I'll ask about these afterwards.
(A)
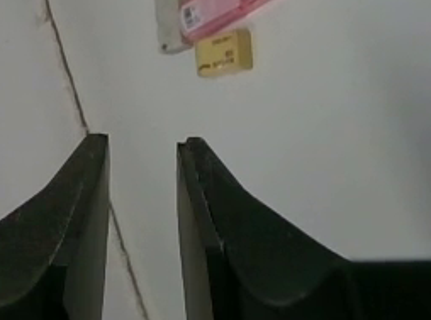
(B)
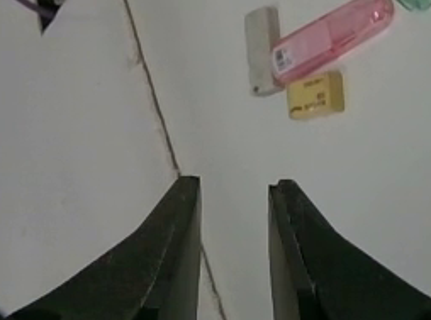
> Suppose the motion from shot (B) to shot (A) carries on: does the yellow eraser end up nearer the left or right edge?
left
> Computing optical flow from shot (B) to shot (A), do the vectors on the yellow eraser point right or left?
left
